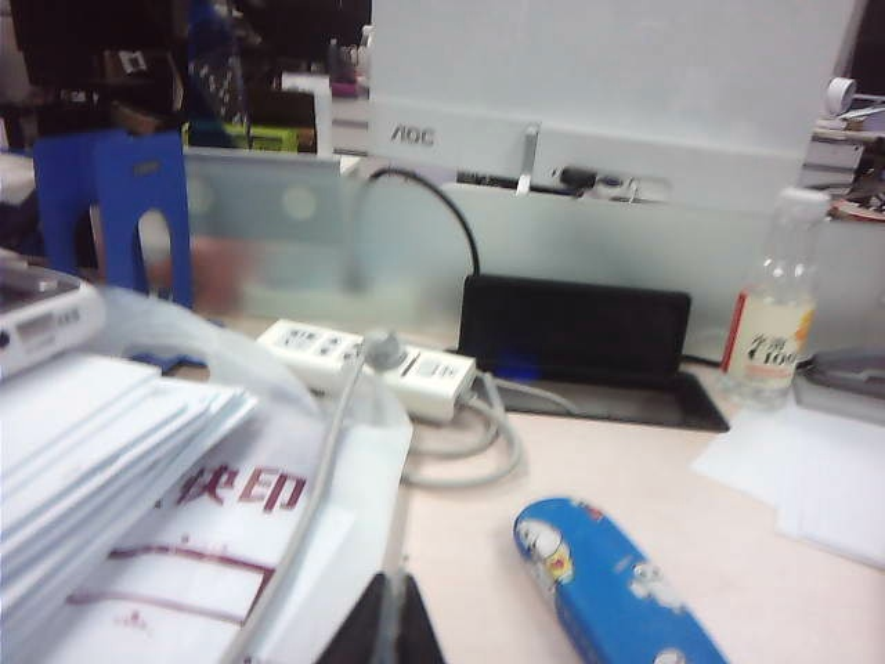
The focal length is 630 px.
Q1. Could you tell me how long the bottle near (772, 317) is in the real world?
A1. 202 millimetres

